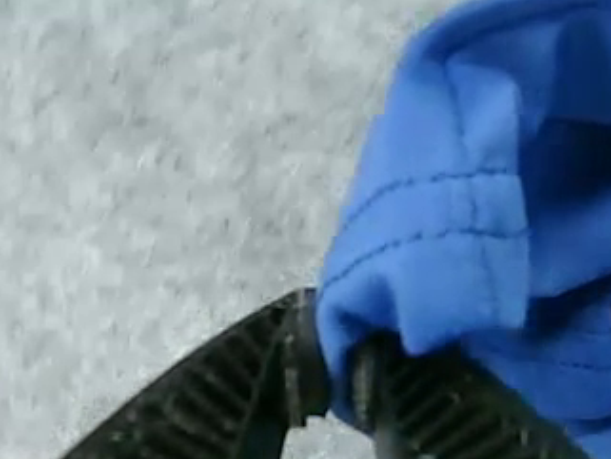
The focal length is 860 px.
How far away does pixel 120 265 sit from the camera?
0.22 metres

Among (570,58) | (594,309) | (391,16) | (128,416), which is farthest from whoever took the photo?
(391,16)

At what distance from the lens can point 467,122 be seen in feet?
0.40

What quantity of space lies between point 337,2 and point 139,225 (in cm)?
7.3

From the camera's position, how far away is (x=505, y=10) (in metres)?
0.12

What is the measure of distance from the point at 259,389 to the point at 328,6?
124mm

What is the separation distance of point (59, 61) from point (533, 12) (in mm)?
138

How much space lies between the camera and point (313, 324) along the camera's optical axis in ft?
0.40

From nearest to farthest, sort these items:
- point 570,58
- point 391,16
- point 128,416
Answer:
point 128,416
point 570,58
point 391,16

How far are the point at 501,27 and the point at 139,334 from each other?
0.406ft

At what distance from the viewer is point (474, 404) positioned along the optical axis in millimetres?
105

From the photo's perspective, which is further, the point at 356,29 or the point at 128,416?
the point at 356,29

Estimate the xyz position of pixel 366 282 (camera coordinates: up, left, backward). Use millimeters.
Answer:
(-7, -8, -115)

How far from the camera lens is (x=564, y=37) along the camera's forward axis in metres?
0.13

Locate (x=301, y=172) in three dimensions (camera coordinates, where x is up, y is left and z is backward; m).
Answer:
(0.014, 0.001, -0.207)

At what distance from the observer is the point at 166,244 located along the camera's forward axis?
214 mm

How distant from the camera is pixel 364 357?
0.12m

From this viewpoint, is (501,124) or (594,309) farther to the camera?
(594,309)

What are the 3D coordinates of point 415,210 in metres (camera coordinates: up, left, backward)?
(0.003, -0.015, -0.116)

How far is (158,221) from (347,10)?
0.07 metres

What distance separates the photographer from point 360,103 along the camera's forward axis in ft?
0.67

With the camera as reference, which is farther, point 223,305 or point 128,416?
point 223,305
